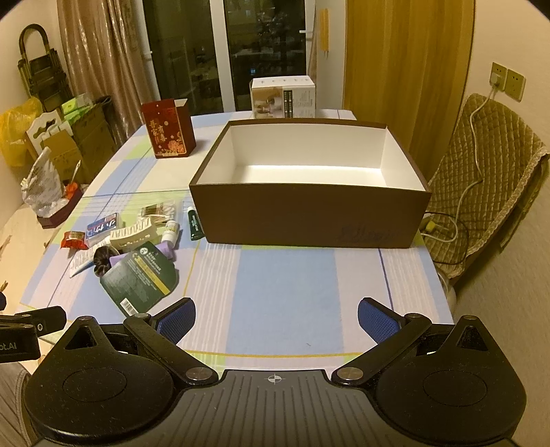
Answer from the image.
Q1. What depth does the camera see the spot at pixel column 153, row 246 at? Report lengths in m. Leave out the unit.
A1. 0.382

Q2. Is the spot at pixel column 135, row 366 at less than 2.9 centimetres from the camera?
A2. no

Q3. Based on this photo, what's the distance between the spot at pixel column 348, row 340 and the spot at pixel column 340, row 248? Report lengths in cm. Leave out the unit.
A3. 15.2

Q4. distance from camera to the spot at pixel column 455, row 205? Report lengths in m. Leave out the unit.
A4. 0.761

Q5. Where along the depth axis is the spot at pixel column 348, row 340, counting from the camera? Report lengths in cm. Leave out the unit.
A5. 29.9

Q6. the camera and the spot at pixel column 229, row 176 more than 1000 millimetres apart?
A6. no

